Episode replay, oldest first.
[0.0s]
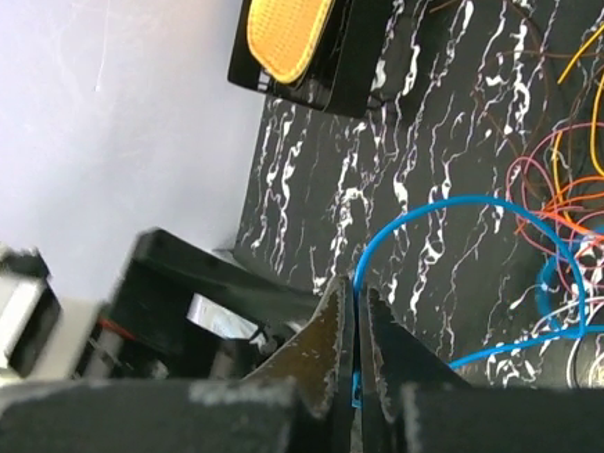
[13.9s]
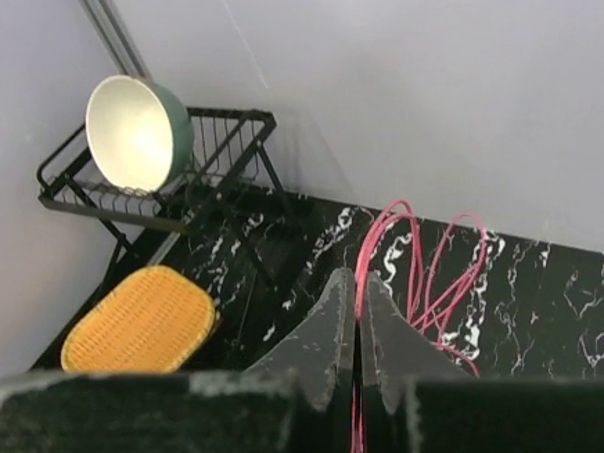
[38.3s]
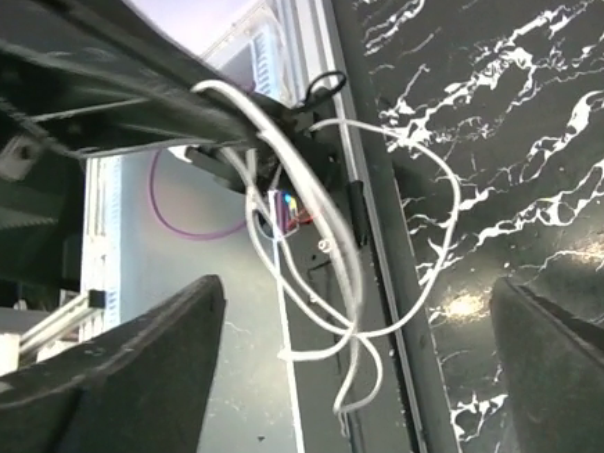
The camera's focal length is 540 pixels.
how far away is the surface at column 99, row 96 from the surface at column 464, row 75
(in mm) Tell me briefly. They're about 379 millimetres apart.
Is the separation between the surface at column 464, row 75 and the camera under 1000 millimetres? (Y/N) Y
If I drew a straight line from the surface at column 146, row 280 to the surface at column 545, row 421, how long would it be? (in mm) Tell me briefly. It's about 743 millimetres.
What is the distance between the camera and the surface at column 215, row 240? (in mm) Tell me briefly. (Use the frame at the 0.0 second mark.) About 917 millimetres from the camera.
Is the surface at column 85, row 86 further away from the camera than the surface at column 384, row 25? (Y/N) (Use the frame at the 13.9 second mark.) Y
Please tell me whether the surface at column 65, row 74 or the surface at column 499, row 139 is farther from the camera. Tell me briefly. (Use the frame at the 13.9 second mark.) The surface at column 65, row 74, by depth.
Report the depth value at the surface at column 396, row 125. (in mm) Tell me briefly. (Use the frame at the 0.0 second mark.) I'd say 579 millimetres.
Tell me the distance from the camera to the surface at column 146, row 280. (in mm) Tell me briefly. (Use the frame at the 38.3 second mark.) Approximately 794 millimetres.
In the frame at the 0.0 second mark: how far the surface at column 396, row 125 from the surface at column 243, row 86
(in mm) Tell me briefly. ~293 millimetres
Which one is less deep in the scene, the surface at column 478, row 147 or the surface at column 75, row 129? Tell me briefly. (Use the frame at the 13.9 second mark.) I'd say the surface at column 478, row 147.
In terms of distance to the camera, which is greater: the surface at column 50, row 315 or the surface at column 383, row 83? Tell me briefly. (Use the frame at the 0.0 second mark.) I'd go with the surface at column 383, row 83.
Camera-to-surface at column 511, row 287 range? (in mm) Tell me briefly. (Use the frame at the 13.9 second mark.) Looks like 733 millimetres.
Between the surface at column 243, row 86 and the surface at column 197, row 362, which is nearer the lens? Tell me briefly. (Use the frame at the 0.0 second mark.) The surface at column 197, row 362 is the nearer one.
